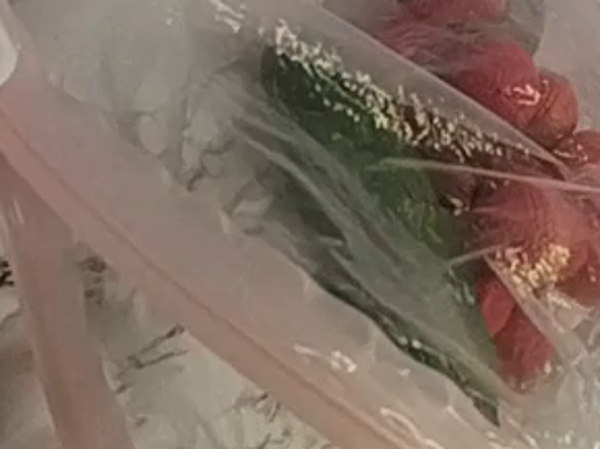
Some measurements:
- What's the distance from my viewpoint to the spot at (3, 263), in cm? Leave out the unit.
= 14.8
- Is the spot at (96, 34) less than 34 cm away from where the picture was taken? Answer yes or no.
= Yes
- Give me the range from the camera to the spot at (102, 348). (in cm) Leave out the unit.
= 16.1
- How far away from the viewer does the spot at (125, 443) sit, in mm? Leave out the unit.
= 157
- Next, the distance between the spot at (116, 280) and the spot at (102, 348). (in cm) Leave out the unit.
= 1.8
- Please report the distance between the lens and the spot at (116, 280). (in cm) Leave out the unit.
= 17.0
